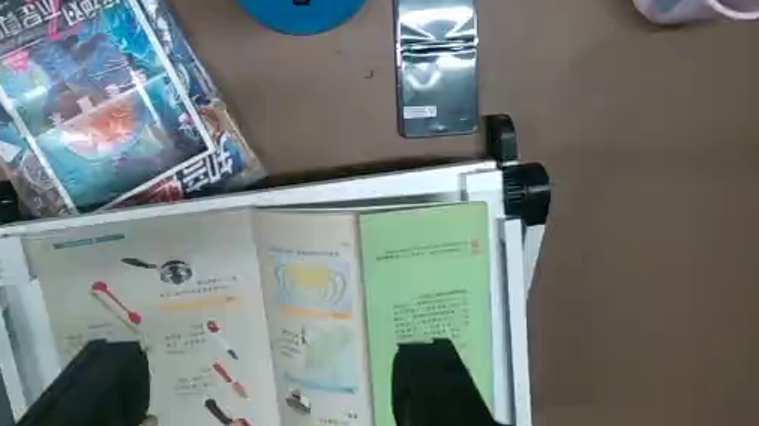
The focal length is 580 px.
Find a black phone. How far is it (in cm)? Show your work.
Position in the image: (434, 42)
Edges: (395, 45), (477, 43)
Span in pixels = sqrt((477 - 395)^2 + (45 - 43)^2) = 82 px
Physical span: about 7.7 cm
Distance from the camera = focal length * physical span / span in pixels = 580 * 7.7 / 82 = 54.5 cm
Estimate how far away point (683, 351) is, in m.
0.608
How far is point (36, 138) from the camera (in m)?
0.504
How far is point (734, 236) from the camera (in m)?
0.585
